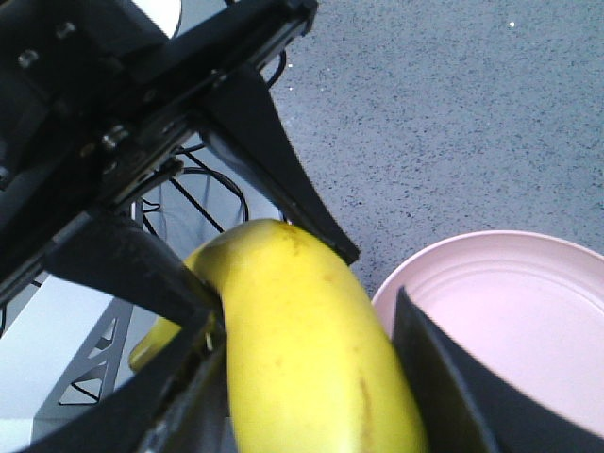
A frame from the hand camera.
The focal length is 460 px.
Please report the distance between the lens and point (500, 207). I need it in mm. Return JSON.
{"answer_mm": 367}
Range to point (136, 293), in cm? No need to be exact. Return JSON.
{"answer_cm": 14}
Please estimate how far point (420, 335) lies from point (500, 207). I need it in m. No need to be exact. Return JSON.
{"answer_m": 0.30}
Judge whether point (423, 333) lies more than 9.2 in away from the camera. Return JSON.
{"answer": false}
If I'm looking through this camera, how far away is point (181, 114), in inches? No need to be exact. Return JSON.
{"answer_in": 6}
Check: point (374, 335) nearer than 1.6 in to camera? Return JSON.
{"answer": false}
